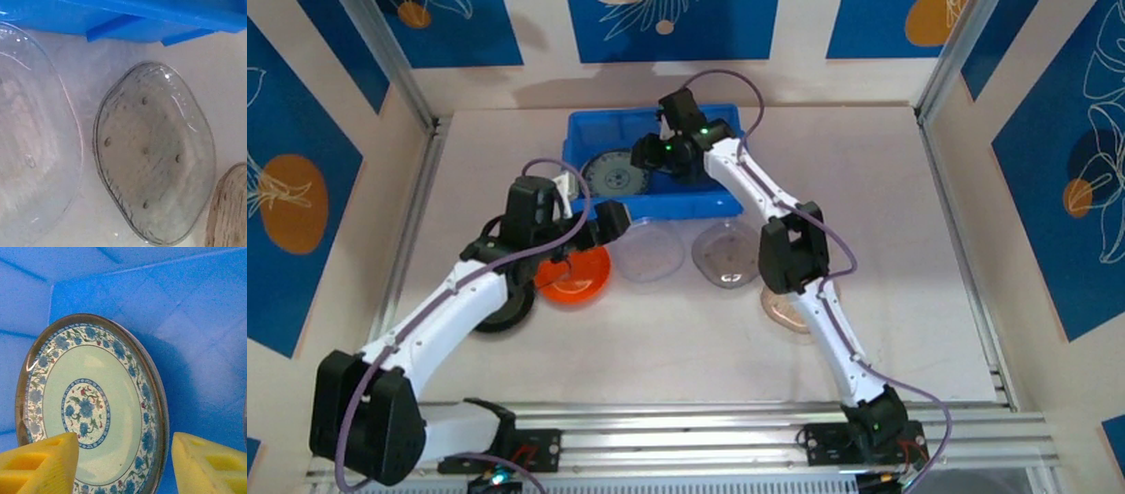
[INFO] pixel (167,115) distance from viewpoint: 40 cm.
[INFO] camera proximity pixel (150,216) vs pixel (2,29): Pixel (2,29).
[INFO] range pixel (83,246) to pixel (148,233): 7 cm.
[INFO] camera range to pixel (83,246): 31 cm.
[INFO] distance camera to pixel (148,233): 36 cm.
